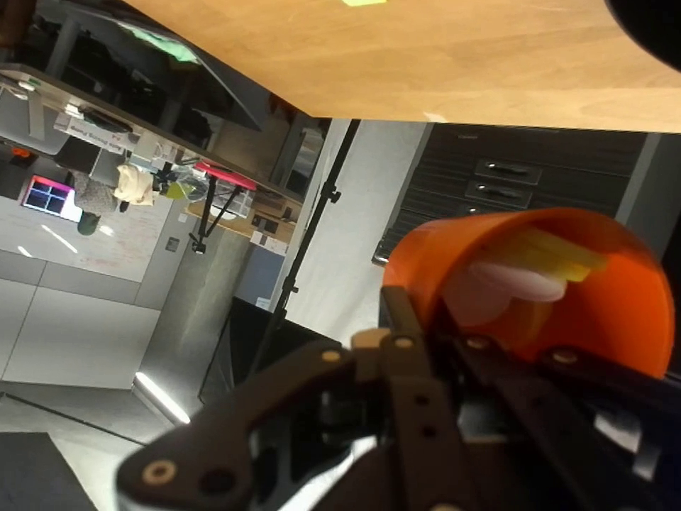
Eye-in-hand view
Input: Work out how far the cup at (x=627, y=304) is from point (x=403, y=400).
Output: approximately 12 cm
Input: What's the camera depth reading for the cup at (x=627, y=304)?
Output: approximately 18 cm
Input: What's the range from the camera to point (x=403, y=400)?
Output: approximately 10 cm
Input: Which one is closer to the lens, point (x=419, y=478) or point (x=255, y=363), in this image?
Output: point (x=419, y=478)
